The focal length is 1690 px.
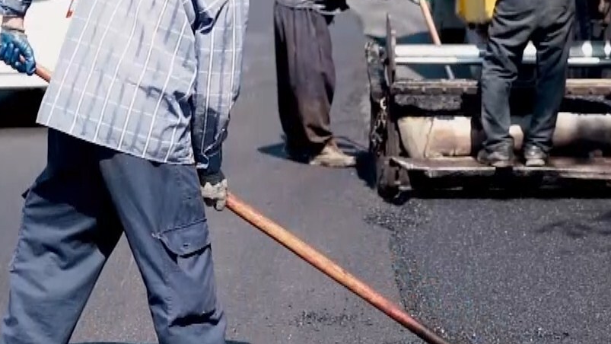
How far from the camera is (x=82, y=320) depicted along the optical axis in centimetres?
667

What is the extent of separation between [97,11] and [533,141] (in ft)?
14.0

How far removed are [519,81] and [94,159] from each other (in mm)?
4679

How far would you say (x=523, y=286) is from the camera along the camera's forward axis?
6.97 metres

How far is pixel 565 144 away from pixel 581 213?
801 millimetres

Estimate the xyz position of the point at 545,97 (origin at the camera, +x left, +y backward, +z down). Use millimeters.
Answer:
(-1263, -8907, -397)

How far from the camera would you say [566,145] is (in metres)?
9.19

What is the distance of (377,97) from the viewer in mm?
9436

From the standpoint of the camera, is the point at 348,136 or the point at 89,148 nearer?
the point at 89,148

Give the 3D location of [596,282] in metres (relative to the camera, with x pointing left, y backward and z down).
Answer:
(-1.22, -7.03, 0.46)

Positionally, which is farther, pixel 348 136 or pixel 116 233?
pixel 348 136

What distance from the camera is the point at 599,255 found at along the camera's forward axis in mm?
7542

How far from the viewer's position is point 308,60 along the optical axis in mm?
10167

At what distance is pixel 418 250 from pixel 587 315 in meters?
1.33

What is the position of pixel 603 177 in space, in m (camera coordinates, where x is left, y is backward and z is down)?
(-1.52, -8.62, 0.03)

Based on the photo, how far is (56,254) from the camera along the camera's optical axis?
5.28m

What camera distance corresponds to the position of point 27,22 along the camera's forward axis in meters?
10.9

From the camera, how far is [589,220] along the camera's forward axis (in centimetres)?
830

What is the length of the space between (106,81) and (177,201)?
41 cm

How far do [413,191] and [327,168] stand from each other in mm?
1161
